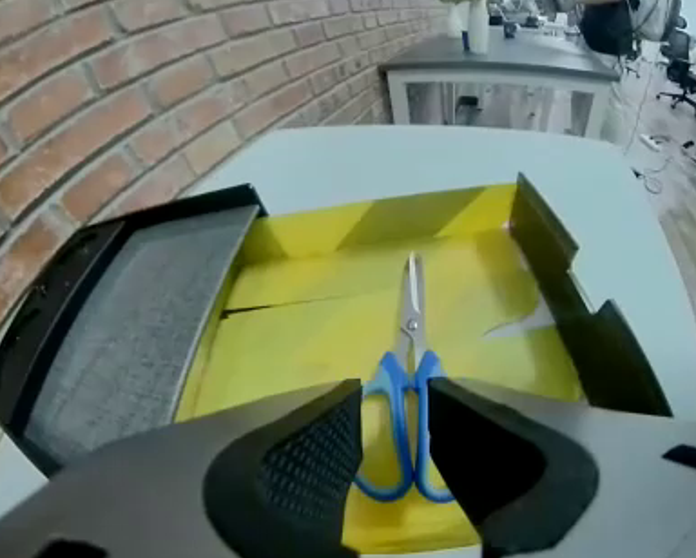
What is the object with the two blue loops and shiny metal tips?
A pair of scissors
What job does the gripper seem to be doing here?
Picking up or placing scissors
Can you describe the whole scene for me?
A gripper with dark fingertips reaches over an open container with a yellow interior, where a pair of blue-handled scissors sits. The container rests on a white table beside a brick wall. Another table, some office chairs and cables on the floor are visible in the background.
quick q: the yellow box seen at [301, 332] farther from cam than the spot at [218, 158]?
no
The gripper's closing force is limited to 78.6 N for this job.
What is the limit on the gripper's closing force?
78.6 N
